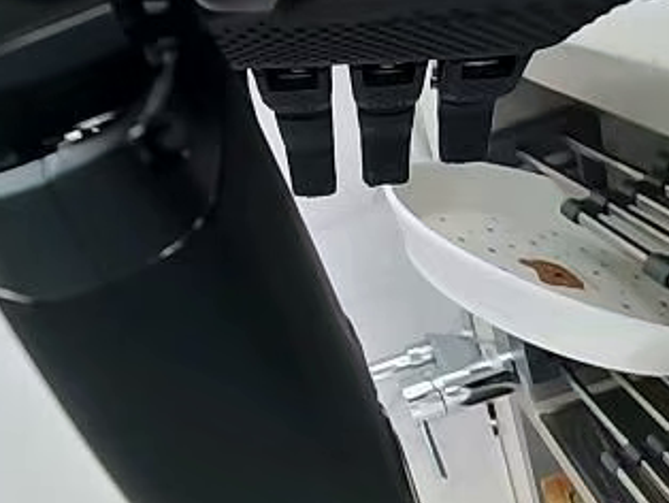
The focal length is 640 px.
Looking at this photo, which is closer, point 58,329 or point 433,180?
point 58,329

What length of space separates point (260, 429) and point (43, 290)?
0.03 metres

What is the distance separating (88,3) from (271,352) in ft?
0.12

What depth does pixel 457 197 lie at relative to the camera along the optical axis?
1.062 feet

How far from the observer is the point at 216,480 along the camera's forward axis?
7.0cm

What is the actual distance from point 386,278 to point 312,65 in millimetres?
554

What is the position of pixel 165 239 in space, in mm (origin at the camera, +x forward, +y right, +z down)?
(57, -15, -1)

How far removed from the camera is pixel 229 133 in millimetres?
62

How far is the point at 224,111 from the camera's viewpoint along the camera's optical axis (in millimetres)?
62

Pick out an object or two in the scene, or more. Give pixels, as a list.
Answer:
- plate [567,273]

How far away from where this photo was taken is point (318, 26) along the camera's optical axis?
0.208 ft

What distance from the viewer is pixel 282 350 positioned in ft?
0.22

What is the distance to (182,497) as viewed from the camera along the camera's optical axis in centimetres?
7.0

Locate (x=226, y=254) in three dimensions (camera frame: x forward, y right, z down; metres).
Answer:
(0.061, -0.010, 0.000)

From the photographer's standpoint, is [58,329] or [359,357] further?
[359,357]

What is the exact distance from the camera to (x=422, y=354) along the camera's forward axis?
1.939 feet

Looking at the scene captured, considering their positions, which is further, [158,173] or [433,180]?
[433,180]
